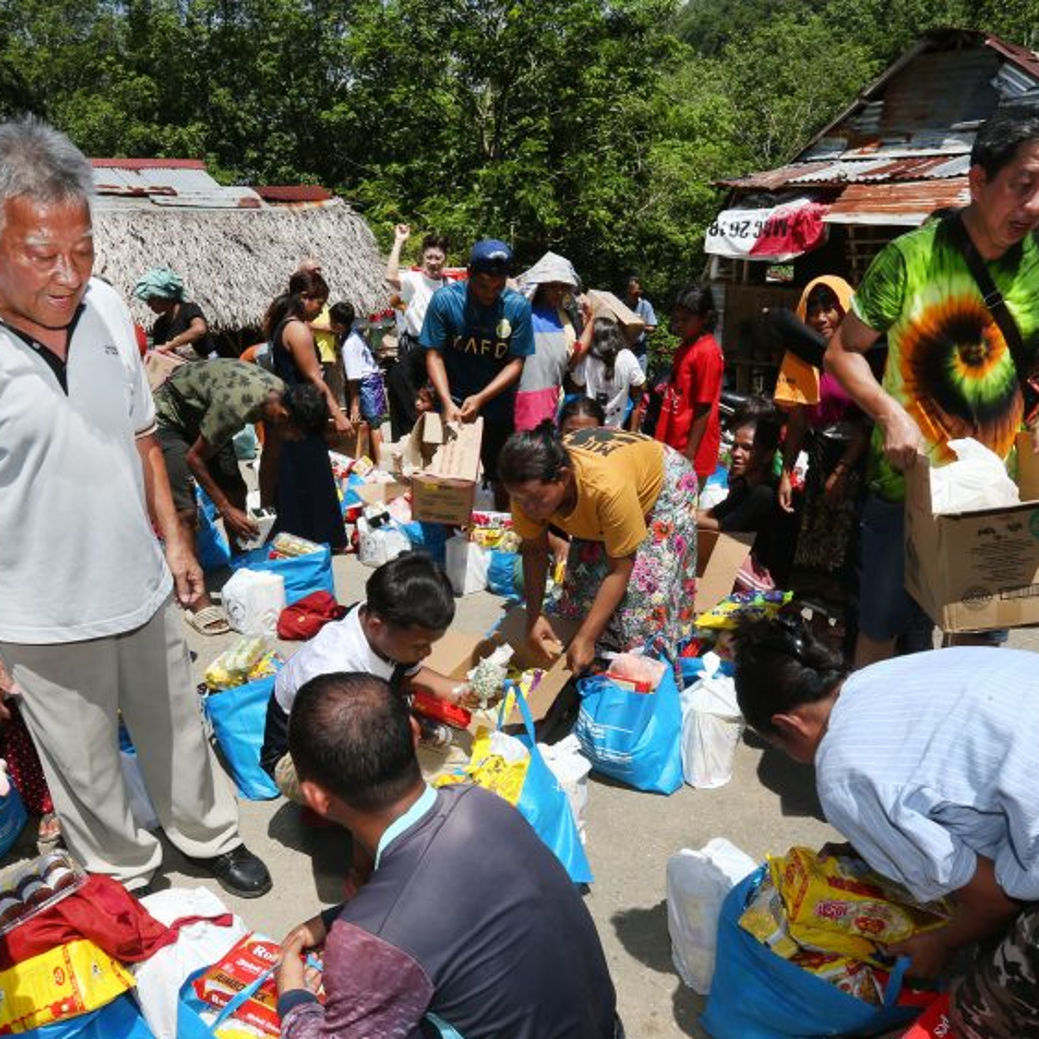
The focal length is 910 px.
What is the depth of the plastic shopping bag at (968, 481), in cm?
277.0
